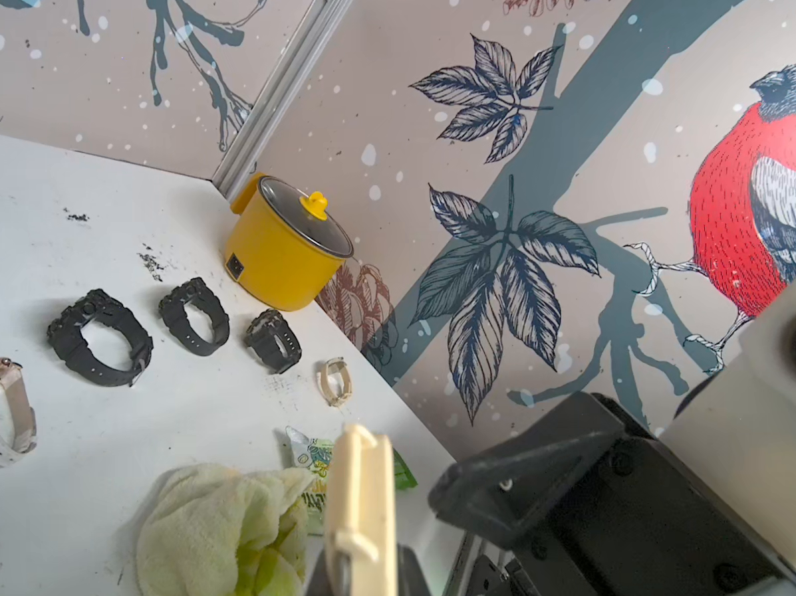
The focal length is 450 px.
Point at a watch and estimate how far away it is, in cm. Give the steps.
Location: (98, 307)
Edges: (74, 371), (132, 313)
Apparent span = sqrt((132 - 74)^2 + (371 - 313)^2) = 82 px
True span ≈ 7.5 cm
Depth = focal length * true span / apparent span = 450 * 7.5 / 82 = 41.2 cm
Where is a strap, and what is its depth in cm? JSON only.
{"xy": [4, 451], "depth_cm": 28.4}
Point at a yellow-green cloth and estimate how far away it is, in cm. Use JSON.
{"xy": [222, 531], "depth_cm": 29.8}
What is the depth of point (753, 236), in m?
0.573
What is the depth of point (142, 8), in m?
0.598
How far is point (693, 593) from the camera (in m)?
0.140
